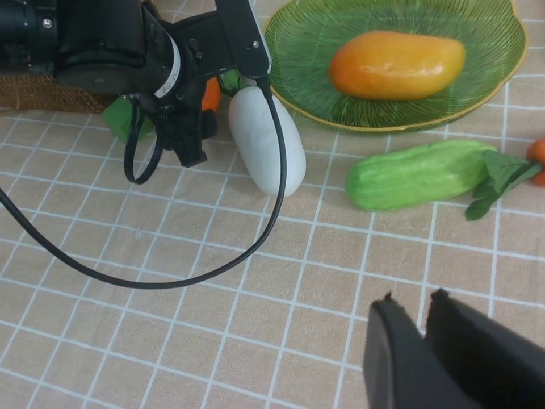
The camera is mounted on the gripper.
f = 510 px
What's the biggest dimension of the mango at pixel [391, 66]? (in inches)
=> Maybe 4.5 in.
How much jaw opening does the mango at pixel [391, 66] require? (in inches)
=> Looks like 2.4 in.
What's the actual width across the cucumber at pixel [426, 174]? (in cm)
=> I'd put it at 4.7 cm.
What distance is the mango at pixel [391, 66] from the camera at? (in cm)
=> It's 46.1 cm away.
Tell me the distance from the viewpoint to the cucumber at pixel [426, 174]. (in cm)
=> It's about 41.7 cm away.
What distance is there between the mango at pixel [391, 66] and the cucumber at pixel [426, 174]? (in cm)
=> It comes to 11.0 cm.
